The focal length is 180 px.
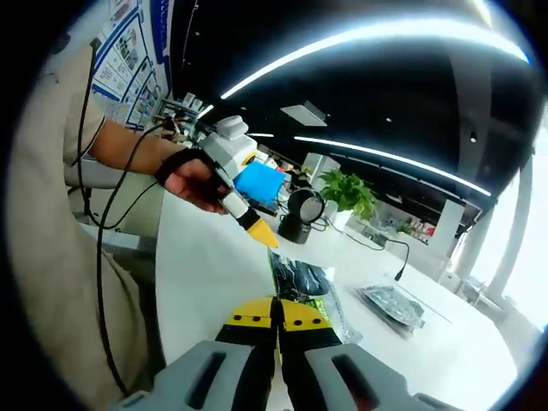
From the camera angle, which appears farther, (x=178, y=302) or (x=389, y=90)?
(x=389, y=90)

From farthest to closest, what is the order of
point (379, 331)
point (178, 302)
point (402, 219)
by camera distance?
point (402, 219)
point (379, 331)
point (178, 302)

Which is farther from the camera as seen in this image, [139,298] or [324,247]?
[324,247]

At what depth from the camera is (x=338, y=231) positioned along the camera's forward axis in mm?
887

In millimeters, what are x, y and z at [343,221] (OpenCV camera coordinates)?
(333, 55, 981)

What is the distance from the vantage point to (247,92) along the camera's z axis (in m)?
4.01

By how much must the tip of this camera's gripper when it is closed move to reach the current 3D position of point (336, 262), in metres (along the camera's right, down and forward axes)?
(0.118, 0.072, 0.303)

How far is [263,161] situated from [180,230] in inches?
20.93

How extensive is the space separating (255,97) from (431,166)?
465.3cm

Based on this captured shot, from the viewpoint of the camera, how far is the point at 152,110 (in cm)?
331.2

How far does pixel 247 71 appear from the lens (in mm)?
3000

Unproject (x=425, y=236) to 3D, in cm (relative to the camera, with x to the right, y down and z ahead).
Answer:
(391.3, 70.4, 390.8)

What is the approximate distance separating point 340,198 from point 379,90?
2.38 metres

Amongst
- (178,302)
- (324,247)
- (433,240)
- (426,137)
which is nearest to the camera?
(178,302)

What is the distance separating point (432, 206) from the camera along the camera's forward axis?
421.6cm

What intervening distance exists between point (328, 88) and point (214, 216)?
334.6 centimetres

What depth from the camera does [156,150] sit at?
0.23 metres

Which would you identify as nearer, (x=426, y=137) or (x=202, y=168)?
(x=202, y=168)

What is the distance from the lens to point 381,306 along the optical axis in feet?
0.83

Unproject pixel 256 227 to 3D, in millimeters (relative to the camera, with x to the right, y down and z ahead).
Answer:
(-37, 21, 238)

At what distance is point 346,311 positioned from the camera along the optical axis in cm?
23.1

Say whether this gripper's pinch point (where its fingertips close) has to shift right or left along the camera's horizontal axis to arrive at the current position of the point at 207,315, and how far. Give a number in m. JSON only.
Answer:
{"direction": "left", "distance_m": 0.083}

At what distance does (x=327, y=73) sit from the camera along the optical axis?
225.5 centimetres

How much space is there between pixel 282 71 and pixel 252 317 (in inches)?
147.91

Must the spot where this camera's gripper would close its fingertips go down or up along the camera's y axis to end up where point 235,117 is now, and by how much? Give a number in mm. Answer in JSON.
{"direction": "up", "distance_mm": 191}

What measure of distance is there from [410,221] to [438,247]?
119.9 cm

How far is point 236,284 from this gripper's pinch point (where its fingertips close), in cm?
10.7
